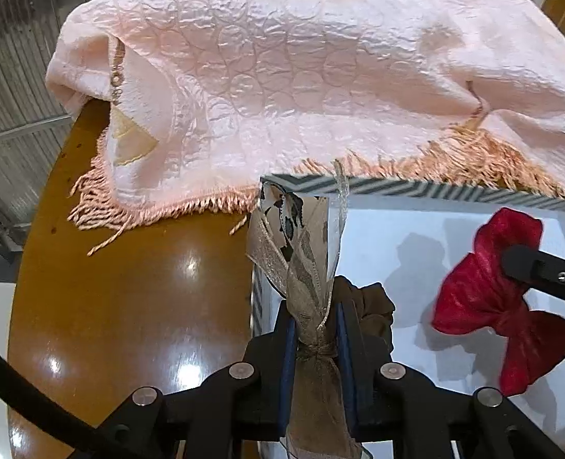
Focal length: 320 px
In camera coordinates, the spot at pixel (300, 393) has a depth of 10.8cm.
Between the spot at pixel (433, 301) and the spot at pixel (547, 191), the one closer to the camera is the spot at pixel (433, 301).
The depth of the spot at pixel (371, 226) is 23.1cm.
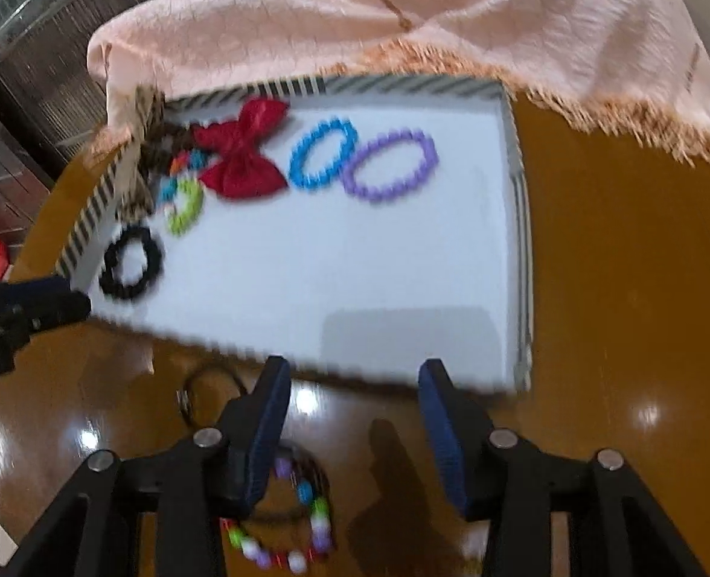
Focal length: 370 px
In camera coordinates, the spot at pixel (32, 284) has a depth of 15.7cm.
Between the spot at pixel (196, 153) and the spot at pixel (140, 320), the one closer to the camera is the spot at pixel (140, 320).
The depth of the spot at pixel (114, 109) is 33.7cm.
